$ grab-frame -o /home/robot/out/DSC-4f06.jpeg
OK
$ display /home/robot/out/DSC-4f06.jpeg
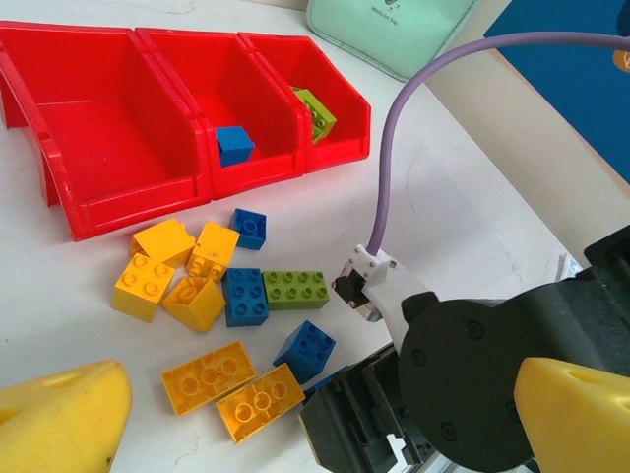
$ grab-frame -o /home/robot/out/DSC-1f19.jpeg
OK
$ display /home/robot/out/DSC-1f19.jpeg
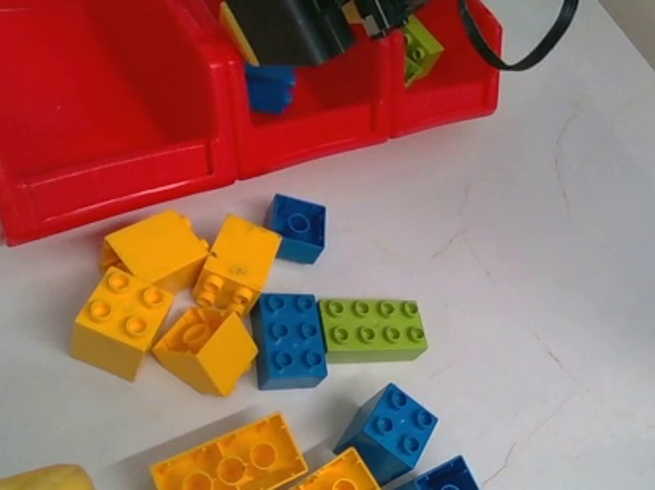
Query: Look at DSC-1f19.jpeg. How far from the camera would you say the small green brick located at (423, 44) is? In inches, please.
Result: 19.6
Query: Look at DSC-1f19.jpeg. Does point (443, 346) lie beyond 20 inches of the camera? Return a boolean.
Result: false
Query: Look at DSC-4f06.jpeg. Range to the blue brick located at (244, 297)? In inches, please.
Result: 13.0
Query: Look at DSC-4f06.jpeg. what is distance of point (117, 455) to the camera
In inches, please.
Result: 9.7
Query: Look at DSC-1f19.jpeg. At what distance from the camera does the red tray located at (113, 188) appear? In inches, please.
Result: 12.5
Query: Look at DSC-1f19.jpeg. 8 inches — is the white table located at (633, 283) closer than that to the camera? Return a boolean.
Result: false
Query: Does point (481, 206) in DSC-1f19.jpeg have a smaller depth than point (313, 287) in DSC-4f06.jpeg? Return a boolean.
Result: false
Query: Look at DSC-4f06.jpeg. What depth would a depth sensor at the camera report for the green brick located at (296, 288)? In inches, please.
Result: 14.1
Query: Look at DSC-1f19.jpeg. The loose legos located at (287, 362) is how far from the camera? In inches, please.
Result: 12.4
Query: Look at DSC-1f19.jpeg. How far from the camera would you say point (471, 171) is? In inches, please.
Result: 19.0
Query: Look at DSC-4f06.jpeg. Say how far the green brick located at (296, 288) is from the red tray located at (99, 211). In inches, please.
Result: 6.9
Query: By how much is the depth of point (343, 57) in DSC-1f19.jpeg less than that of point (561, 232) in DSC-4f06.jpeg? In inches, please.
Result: 13.0
